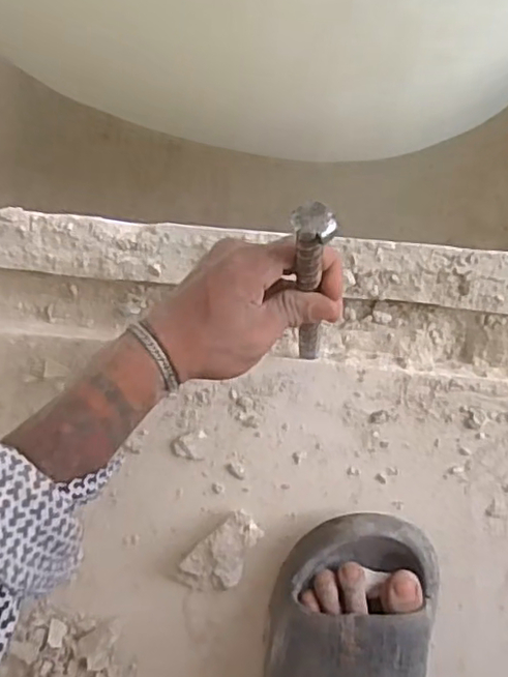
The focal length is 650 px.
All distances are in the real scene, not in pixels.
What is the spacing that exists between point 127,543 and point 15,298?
24.1 centimetres

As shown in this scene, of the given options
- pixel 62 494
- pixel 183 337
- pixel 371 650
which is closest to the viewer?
pixel 62 494

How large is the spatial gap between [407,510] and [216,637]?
18.3 centimetres

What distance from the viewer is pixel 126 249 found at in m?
0.56

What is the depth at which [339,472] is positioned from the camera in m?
0.52

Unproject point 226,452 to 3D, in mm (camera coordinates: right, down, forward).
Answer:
(-22, 90, 526)

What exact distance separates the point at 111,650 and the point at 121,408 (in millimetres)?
256

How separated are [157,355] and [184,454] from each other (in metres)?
0.15

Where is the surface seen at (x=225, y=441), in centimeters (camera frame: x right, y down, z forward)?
(-2.2, 8.1, 52.5)

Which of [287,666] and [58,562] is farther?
[287,666]

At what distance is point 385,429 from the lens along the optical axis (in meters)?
0.51

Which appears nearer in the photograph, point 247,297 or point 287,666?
point 247,297

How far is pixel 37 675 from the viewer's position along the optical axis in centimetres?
54.6

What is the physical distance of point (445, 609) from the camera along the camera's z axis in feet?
1.67

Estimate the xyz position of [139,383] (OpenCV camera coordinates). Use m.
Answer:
(-0.068, 0.027, 0.398)

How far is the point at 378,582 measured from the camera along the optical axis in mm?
491

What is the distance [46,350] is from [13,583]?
22.5cm

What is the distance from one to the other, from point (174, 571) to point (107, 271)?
25.4 cm

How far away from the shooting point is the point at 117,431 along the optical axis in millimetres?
398

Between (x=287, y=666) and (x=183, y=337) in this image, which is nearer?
(x=183, y=337)

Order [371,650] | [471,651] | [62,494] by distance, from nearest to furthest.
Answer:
[62,494] < [371,650] < [471,651]

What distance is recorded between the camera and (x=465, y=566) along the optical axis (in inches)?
20.01

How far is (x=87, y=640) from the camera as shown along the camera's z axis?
21.22 inches
